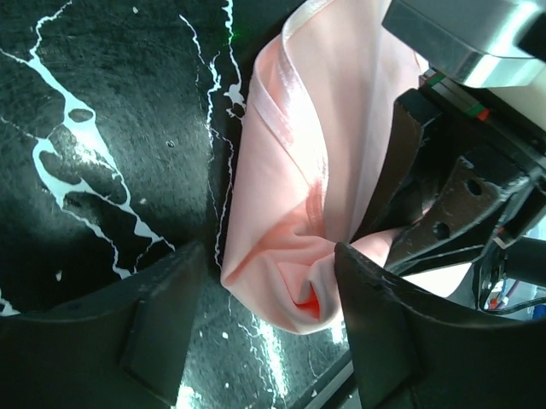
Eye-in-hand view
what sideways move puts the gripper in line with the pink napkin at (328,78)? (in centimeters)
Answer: Right: 3.2cm.
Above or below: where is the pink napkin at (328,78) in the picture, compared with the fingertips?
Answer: Above.
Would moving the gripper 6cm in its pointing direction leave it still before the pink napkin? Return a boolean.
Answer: True
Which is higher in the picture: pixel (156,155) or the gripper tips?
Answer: Pixel (156,155).
